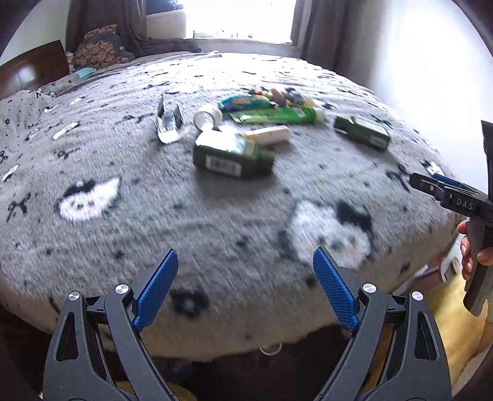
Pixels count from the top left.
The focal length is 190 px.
Operator: Where in 3D space is the dark green bottle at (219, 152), relative to the camera? Use the camera axes x right, y down, z forward and give the answer in cm.
Robot: (-2.6, -4.3, 17.4)
